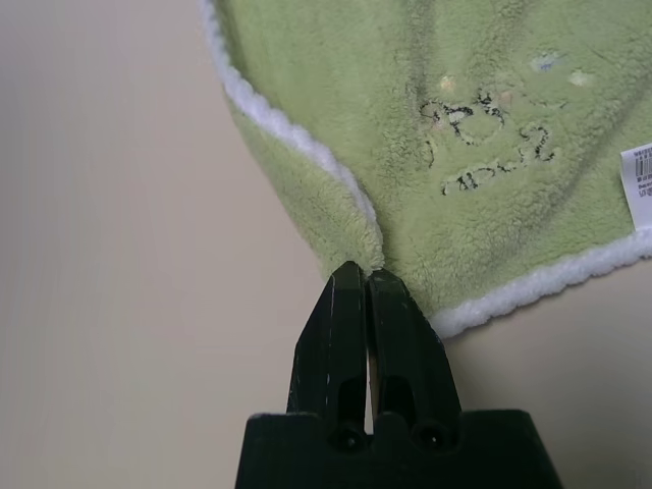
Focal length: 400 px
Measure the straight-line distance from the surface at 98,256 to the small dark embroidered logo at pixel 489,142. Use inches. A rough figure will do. The distance is about 6 in.
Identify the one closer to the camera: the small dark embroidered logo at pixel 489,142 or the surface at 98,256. That's the small dark embroidered logo at pixel 489,142.
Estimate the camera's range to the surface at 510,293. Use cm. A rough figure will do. Maybe 12 cm.
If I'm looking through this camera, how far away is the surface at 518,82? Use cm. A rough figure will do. Maybe 13 cm.
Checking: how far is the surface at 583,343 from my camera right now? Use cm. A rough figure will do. Its depth is about 12 cm.
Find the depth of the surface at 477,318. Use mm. Depth: 124 mm.
